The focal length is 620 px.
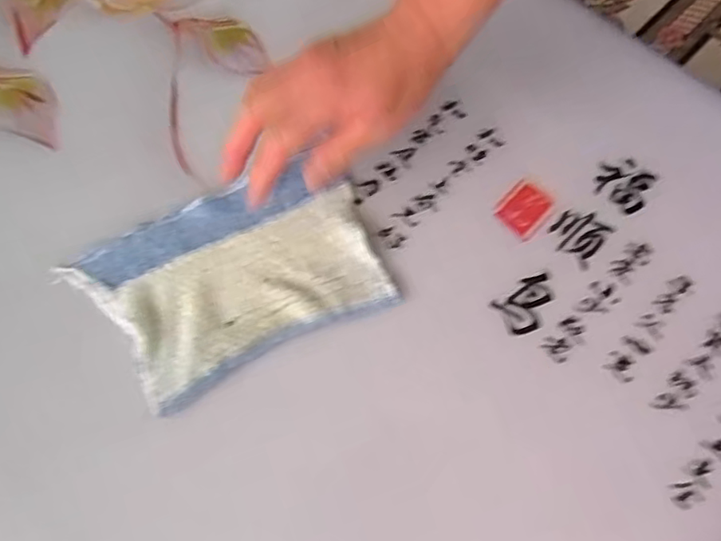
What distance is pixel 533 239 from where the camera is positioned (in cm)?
43.7

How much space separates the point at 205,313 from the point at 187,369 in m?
0.038

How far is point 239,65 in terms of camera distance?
0.491 metres

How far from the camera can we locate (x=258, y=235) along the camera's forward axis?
0.426 meters

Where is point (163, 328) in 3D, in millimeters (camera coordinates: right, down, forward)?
(-126, 37, 396)

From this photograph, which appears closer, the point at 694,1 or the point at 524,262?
the point at 524,262

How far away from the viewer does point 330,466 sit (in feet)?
1.913

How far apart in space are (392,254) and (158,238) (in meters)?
0.160

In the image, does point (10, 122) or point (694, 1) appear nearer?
point (10, 122)

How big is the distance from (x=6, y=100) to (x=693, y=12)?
1.086 meters

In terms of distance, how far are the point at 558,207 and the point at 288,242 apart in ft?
0.641

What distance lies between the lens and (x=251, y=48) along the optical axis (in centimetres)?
49.7

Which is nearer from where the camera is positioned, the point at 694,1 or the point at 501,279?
the point at 501,279

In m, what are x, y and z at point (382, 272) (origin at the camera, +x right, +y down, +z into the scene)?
(0.015, 0.001, 0.415)

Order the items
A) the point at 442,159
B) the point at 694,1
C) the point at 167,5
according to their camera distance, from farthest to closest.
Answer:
the point at 694,1
the point at 167,5
the point at 442,159

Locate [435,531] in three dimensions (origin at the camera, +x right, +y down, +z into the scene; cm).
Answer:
(6.3, 22.1, 52.4)

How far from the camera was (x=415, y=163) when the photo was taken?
0.458 m

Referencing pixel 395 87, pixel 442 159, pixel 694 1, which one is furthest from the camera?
pixel 694 1

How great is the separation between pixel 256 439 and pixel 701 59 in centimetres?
95.6

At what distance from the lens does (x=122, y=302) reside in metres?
0.403

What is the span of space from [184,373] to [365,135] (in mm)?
183

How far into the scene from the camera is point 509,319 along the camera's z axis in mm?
413

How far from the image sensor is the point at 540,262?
430mm
